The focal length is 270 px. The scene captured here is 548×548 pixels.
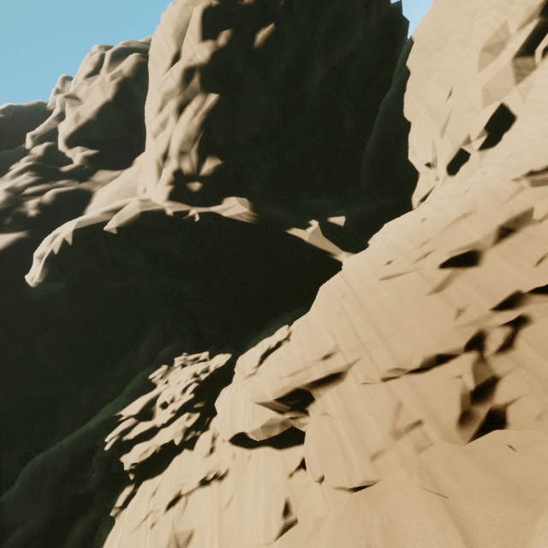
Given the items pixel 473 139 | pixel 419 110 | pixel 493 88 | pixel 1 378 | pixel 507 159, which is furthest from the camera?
pixel 1 378

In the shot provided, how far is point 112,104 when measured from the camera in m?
34.5

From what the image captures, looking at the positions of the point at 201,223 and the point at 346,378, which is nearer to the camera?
the point at 346,378

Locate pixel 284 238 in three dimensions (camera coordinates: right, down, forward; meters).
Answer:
(0.73, -2.42, 18.69)

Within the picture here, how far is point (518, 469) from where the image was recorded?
3.75 m

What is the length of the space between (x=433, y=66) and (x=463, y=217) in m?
12.7

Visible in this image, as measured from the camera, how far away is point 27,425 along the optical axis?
20.8m

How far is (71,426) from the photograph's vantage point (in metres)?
19.2

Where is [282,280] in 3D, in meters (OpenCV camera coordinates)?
(0.55, 0.44, 18.58)

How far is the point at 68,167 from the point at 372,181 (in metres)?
36.2

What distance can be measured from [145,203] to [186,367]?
13.5m

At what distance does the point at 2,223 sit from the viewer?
28.3 meters

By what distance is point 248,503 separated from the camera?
9930 mm

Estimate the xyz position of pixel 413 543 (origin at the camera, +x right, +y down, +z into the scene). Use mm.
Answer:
(1804, 3471, 3531)

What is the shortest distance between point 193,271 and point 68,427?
548 inches

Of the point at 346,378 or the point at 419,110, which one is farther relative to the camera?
the point at 419,110

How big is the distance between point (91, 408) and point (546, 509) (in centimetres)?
2411

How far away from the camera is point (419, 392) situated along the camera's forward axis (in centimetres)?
779

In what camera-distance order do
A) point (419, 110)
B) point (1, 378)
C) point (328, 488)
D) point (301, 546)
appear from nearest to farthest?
point (301, 546) < point (328, 488) < point (419, 110) < point (1, 378)

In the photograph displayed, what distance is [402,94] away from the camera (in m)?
18.6

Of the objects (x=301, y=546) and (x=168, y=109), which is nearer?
(x=301, y=546)

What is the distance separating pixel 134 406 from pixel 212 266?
10.1 meters

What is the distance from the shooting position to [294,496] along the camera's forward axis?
952 cm
